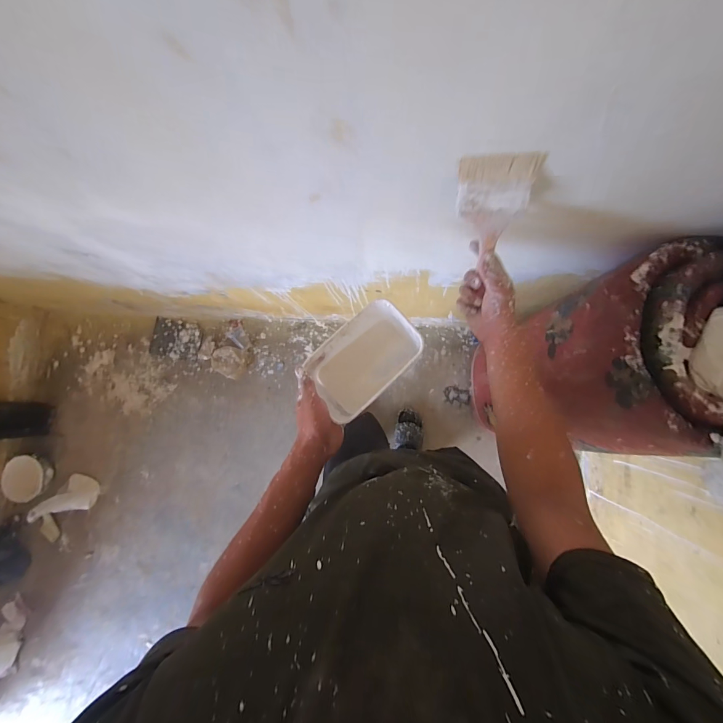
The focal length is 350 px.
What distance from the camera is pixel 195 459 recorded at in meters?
1.50

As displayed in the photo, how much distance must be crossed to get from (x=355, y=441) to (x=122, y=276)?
86.4cm

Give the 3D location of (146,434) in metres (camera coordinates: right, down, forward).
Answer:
(-0.936, 0.317, 1.541)

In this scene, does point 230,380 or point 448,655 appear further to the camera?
point 230,380

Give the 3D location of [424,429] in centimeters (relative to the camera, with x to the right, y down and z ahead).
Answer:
(25.9, 27.9, 145.6)

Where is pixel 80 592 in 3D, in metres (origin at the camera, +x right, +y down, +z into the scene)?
(-1.189, 0.980, 1.503)

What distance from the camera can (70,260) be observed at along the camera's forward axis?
983mm

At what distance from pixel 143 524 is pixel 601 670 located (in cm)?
177.0

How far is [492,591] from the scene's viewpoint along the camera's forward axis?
9.58 inches

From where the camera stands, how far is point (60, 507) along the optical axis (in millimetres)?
1497

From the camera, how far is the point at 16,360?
61.61 inches

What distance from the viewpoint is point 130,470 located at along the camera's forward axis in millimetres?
1546

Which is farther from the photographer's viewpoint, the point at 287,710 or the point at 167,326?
the point at 167,326

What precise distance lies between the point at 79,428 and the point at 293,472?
1594mm

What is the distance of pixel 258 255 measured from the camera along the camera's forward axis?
85.5 centimetres

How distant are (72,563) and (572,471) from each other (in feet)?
6.53

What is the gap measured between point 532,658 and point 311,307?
1382 millimetres

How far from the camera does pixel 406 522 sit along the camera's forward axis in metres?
0.34

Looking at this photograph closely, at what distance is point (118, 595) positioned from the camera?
1.47 meters

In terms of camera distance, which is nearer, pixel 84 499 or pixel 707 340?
pixel 707 340

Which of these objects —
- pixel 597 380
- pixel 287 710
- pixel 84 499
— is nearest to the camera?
pixel 287 710

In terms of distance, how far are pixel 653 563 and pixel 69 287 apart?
223.0 cm

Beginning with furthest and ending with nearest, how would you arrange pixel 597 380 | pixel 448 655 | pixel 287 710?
pixel 597 380
pixel 448 655
pixel 287 710
